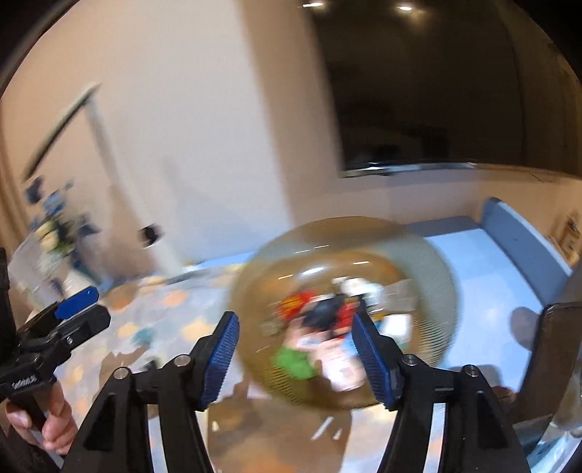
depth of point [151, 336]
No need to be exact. 32 cm
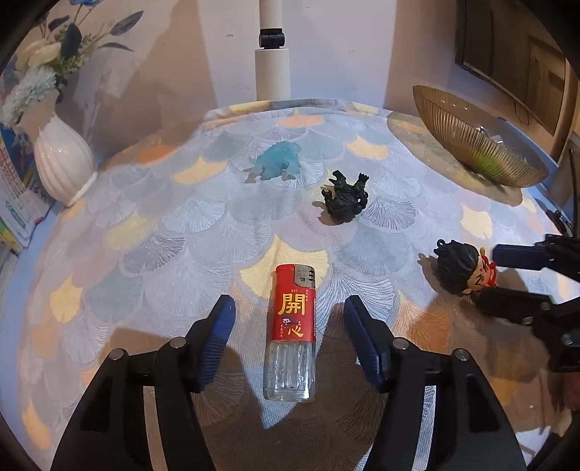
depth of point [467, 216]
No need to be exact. 17 cm
